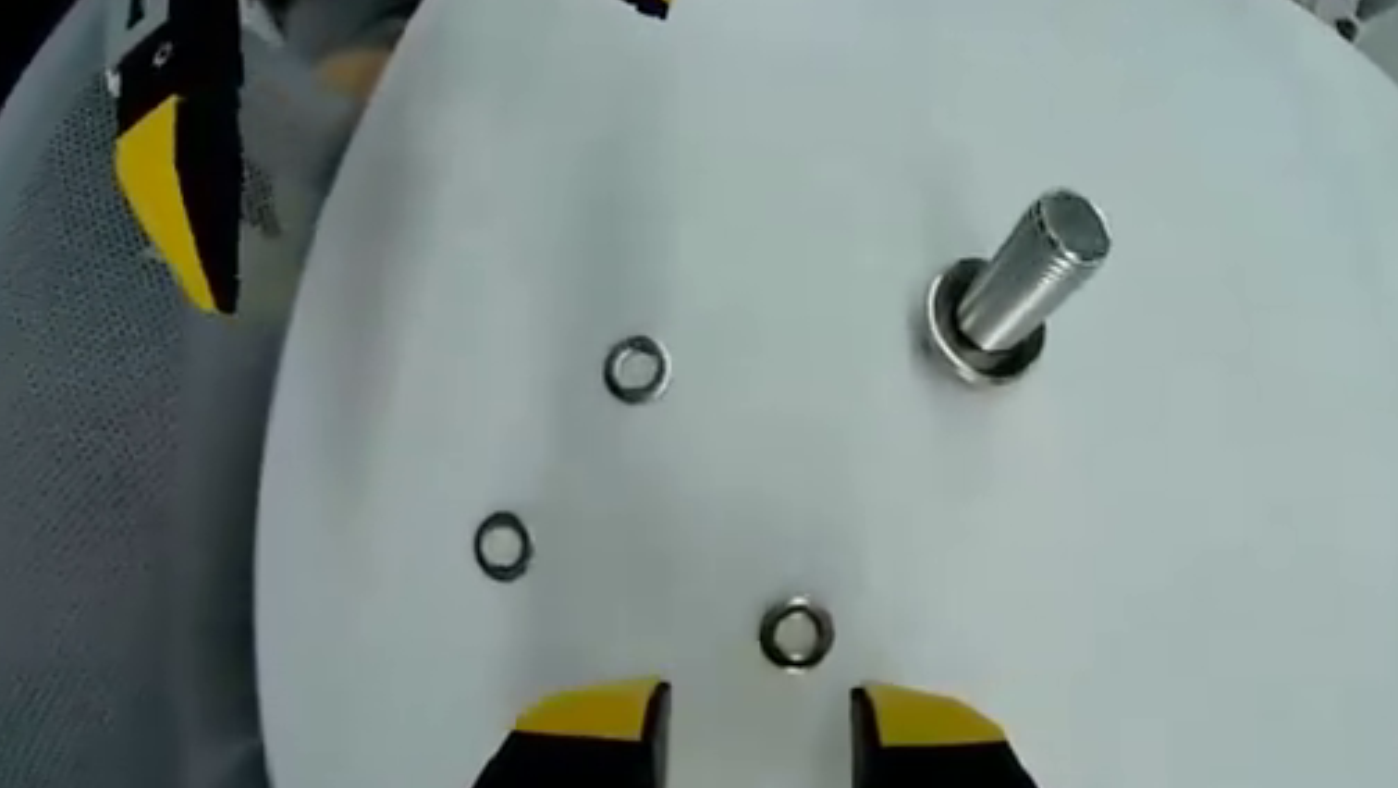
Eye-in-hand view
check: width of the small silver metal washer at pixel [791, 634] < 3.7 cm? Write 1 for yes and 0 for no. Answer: 1
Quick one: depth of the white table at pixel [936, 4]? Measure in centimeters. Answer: 19.7 cm.
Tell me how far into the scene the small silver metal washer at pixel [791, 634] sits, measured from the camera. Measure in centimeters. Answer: It's roughly 14.5 cm from the lens.
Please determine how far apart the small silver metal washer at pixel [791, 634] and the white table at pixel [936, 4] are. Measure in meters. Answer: About 0.256 m apart.
